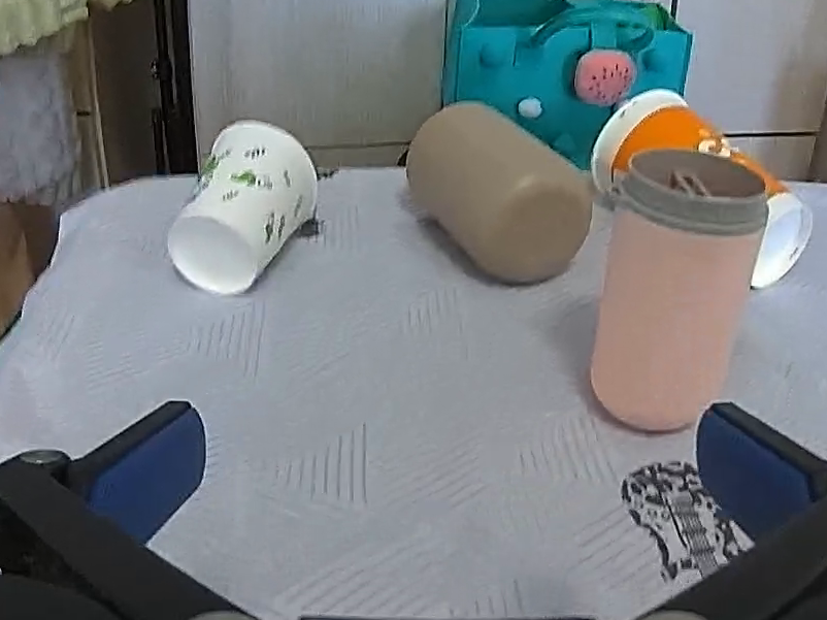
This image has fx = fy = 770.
Question: The pink tumbler near (688, 228) needs to end up where the tan cup near (504, 195) is; how far left/right, up/down and forward/back should it go by the camera's axes?
Answer: left 5.8 cm, up 1.7 cm, forward 12.0 cm

Question: Is the tan cup narrow enough for fingers limited to a 16 cm opening?
Answer: yes

